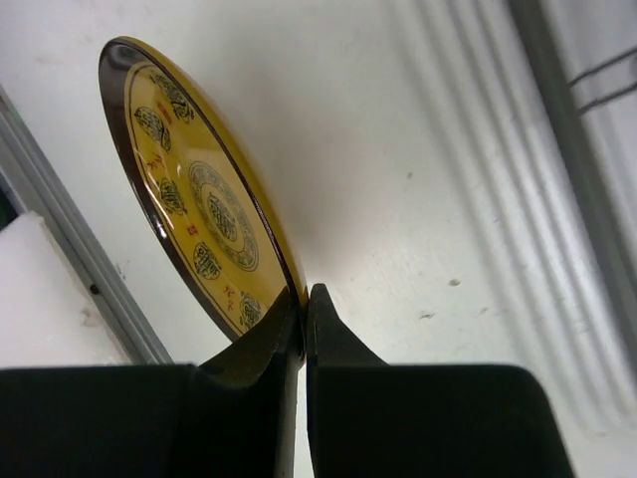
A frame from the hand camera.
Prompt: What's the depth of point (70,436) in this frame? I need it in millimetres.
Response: 30 millimetres

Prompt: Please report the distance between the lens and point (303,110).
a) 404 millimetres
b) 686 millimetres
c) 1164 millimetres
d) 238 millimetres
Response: d)

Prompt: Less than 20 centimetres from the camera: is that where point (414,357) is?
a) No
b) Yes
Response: a)

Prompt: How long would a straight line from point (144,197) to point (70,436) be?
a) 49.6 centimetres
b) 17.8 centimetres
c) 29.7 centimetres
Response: b)

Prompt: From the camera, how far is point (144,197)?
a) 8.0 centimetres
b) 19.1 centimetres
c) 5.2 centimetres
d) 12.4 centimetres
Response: b)

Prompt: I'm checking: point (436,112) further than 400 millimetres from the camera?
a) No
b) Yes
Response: a)

